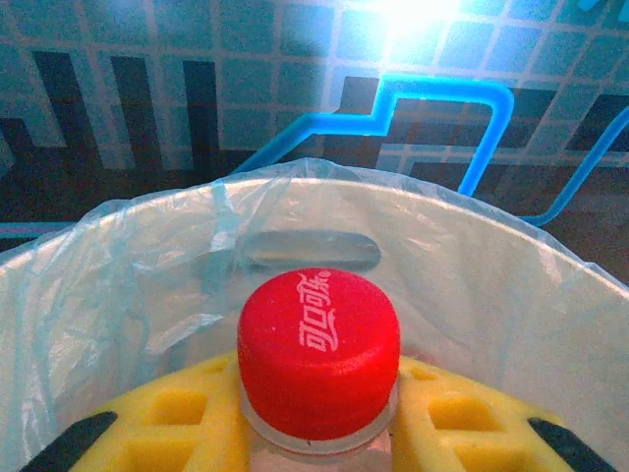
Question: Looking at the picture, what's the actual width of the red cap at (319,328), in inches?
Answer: 1.1 inches

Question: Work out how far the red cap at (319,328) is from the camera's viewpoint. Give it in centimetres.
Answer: 6.6 centimetres

